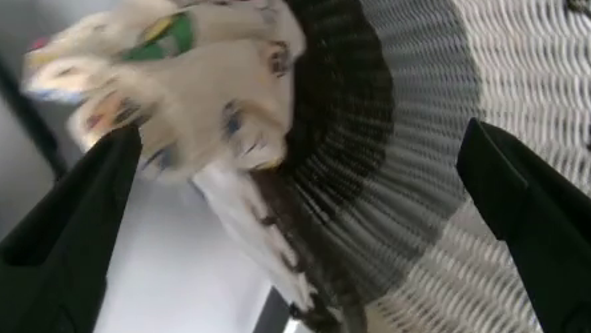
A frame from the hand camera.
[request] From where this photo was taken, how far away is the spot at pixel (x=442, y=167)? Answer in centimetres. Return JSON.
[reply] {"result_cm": 54.0}
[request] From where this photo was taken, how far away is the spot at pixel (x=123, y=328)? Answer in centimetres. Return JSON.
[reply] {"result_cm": 72.4}
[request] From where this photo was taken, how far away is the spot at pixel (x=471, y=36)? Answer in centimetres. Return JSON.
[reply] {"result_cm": 44.6}
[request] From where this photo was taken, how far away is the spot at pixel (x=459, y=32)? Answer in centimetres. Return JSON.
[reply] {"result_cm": 45.3}
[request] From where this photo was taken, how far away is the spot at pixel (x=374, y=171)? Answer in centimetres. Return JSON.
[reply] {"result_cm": 62.6}
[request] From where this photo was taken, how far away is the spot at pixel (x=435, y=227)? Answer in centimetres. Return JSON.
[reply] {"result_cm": 51.7}
